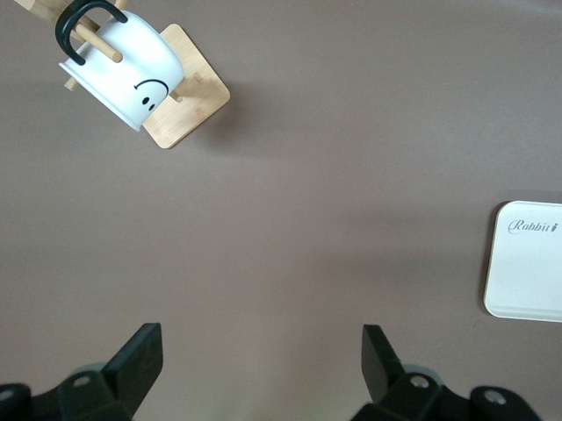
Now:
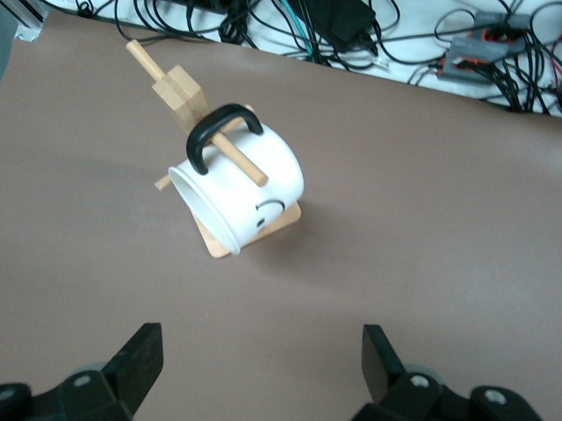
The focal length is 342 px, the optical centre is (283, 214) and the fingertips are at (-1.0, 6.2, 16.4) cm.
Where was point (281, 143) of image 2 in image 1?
[145, 26]
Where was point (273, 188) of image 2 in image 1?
[151, 69]
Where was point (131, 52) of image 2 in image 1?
out of view
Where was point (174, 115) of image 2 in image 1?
[33, 15]
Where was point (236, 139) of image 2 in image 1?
[106, 30]
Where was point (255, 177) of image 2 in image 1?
[110, 55]
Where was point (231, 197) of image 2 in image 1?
[110, 79]
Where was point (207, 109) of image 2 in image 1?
[64, 3]
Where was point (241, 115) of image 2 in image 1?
[94, 4]
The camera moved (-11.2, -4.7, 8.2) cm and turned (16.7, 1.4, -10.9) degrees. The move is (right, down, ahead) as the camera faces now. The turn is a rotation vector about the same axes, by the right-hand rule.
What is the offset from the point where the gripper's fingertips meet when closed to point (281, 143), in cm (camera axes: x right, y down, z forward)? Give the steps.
In image 1: (145, 26)
Lens distortion: small
Without the rotation = (145, 26) rotated by (-16.7, -1.4, 10.9) degrees = (177, 119)
Shift in x = 177 - 281 = -104 px
Pixels from centre = 177 - 283 = -106 px
Depth = (focal length · move right - pixels from centre · move ahead) / shift = (342 · (-11.2) - (-106) · 8.2) / (-104) = (-3830.4 - (-869.2)) / (-104) = -2961.2 / (-104) = 28.5 cm
Right of the camera = (x - centre x) · depth / focal length = (281 - 283) · 28.5 / 342 = -0.2 cm
Down from the camera = (y - centre y) · depth / focal length = (143 - 214) · 28.5 / 342 = -5.9 cm
Offset = (right, down, depth) - fingertips = (-0.2, -5.9, 28.5) - (-1.0, 6.2, 16.4) = (0.8, -12.1, 12.1) cm
Between the fingers? no
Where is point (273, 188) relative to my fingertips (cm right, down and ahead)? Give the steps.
In image 1: (151, 69)
Lens distortion: small
Without the rotation = (151, 69) rotated by (-16.7, -1.4, 10.9) degrees = (171, 154)
Shift in x = 171 - 273 = -102 px
Pixels from centre = 171 - 283 = -112 px
Depth = (focal length · move right - pixels from centre · move ahead) / shift = (342 · (-11.2) - (-112) · 8.2) / (-102) = (-3830.4 - (-918.4)) / (-102) = -2912 / (-102) = 28.5 cm
Right of the camera = (x - centre x) · depth / focal length = (273 - 283) · 28.5 / 342 = -0.8 cm
Down from the camera = (y - centre y) · depth / focal length = (188 - 214) · 28.5 / 342 = -2.2 cm
Offset = (right, down, depth) - fingertips = (-0.8, -2.2, 28.5) - (-1.0, 6.2, 16.4) = (0.2, -8.4, 12.1) cm
Between the fingers? no
